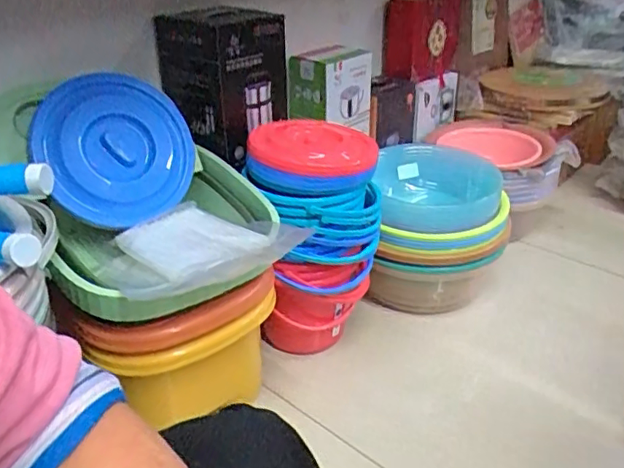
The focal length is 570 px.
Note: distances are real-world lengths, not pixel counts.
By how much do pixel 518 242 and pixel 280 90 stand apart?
863 mm

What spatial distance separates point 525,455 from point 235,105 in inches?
32.72

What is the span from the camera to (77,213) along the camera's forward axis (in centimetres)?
89.8

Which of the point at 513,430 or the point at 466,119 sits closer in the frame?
the point at 513,430

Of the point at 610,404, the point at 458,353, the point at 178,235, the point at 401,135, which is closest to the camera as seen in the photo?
the point at 178,235

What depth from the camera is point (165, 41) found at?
103.1 cm

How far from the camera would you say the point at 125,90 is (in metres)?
0.95

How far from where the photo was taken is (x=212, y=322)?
85.1cm

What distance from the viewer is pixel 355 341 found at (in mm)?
1223

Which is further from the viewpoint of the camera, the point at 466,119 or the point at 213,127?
the point at 466,119

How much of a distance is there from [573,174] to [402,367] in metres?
1.10

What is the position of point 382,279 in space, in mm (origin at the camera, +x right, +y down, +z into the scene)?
(152, 99, 1234)

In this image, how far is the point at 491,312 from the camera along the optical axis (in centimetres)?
129.1

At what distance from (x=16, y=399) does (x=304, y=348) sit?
85.7cm

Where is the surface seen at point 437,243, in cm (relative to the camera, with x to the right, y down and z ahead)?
(25.1, 1.8, 114.4)

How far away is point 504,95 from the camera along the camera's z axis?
1690mm

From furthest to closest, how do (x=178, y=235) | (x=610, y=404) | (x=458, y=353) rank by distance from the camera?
1. (x=458, y=353)
2. (x=610, y=404)
3. (x=178, y=235)

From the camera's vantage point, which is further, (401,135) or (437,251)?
(401,135)

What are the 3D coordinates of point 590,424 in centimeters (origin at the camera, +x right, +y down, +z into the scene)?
(49.8, 34.1, 102.1)

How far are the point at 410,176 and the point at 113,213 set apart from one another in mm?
746

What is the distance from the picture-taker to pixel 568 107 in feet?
5.28

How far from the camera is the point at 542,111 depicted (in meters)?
1.61

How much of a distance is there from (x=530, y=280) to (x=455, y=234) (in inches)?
14.99
